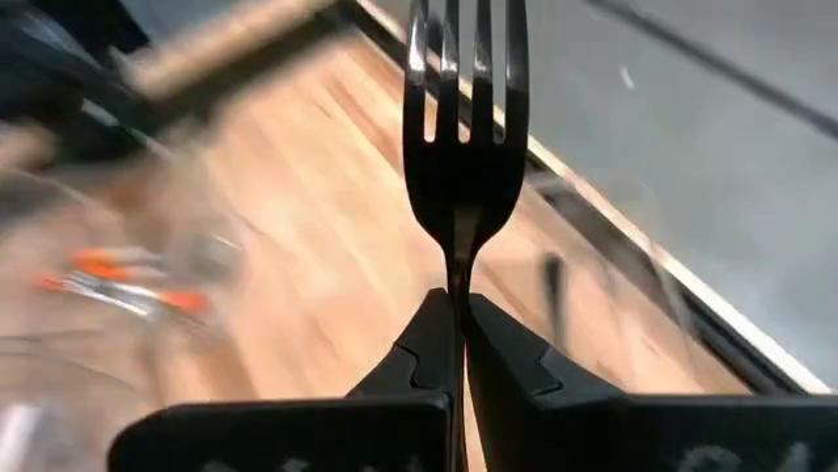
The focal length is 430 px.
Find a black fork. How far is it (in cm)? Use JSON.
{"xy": [464, 176], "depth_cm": 9.5}
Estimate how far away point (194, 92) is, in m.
0.561
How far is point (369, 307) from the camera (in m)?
0.390
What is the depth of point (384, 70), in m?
0.544
